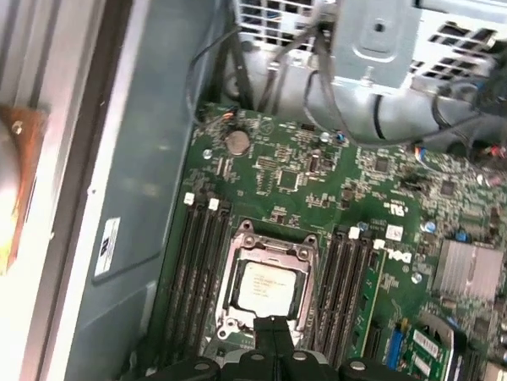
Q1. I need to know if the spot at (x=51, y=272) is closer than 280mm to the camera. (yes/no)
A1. yes

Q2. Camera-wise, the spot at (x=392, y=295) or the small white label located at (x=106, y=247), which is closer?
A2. the small white label located at (x=106, y=247)

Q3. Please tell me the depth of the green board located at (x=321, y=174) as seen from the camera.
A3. 285mm

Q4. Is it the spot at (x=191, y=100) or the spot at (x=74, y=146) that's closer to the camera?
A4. the spot at (x=74, y=146)

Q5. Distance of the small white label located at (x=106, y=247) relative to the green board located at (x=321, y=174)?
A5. 179mm

